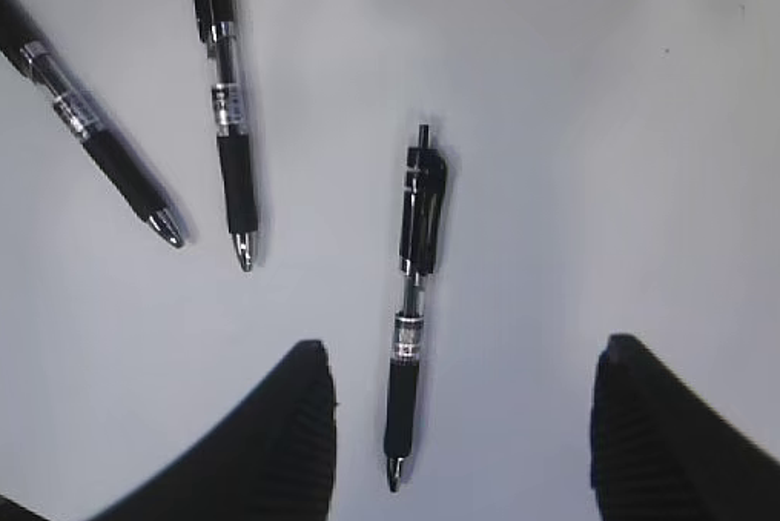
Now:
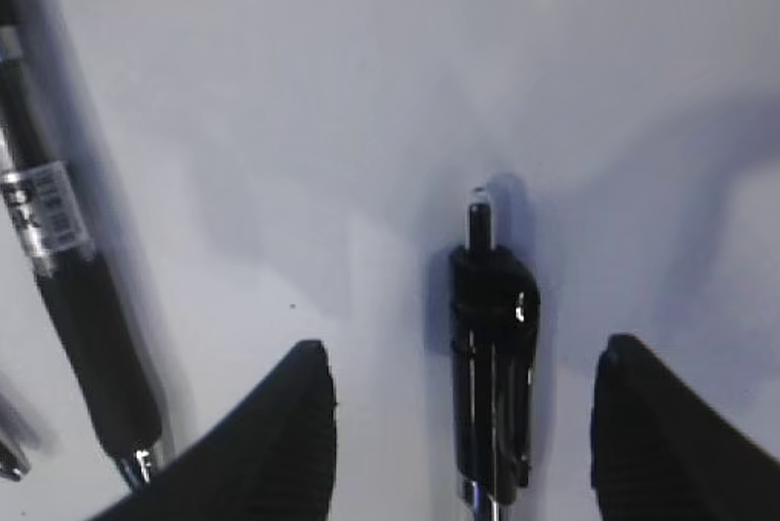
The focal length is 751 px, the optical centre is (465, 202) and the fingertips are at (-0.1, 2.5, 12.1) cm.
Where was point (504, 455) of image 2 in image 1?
[423, 245]
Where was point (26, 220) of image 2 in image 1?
[222, 106]
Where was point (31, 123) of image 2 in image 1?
[230, 64]
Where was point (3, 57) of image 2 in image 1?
[226, 34]
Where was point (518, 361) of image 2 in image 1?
[437, 196]
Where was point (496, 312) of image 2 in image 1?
[427, 170]
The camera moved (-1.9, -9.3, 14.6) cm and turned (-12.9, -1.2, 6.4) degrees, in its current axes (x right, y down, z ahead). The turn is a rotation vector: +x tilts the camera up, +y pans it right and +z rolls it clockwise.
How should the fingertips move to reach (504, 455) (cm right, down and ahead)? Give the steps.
Same point in image 1: (423, 245)
Lens distortion: small
Without the rotation = (423, 245) rotated by (12.9, 1.2, -6.4) degrees = (434, 79)
Parallax in y = 79 - 455 = -376 px
Pixels from centre = 79 - 202 = -123 px
Depth = (focal length · move down - pixels from centre · move ahead) / parallax = (751 · (-9.3) - (-123) · 14.6) / (-376) = (-6984.3 - (-1795.8)) / (-376) = -5188.5 / (-376) = 13.8 cm
Right of the camera = (x - centre x) · depth / focal length = (504 - 465) · 13.8 / 751 = 0.7 cm
Down from the camera = (y - centre y) · depth / focal length = (455 - 202) · 13.8 / 751 = 4.6 cm
Offset = (right, down, depth) - fingertips = (0.7, 4.6, 13.8) - (-0.1, 2.5, 12.1) = (0.8, 2.1, 1.7) cm
Between the fingers? no
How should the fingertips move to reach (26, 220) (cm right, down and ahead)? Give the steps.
Same point in image 1: (222, 106)
Lens distortion: small
Without the rotation = (222, 106) rotated by (12.9, 1.2, -6.4) degrees = (208, -43)
Parallax in y = -43 - 220 = -263 px
Pixels from centre = -43 - 202 = -245 px
Depth = (focal length · move down - pixels from centre · move ahead) / parallax = (751 · (-9.3) - (-245) · 14.6) / (-263) = (-6984.3 - (-3577)) / (-263) = -3407.3 / (-263) = 13.0 cm
Right of the camera = (x - centre x) · depth / focal length = (26 - 465) · 13.0 / 751 = -7.6 cm
Down from the camera = (y - centre y) · depth / focal length = (220 - 202) · 13.0 / 751 = 0.3 cm
Offset = (right, down, depth) - fingertips = (-7.6, 0.3, 13.0) - (-0.1, 2.5, 12.1) = (-7.5, -2.2, 0.9) cm
Between the fingers? no
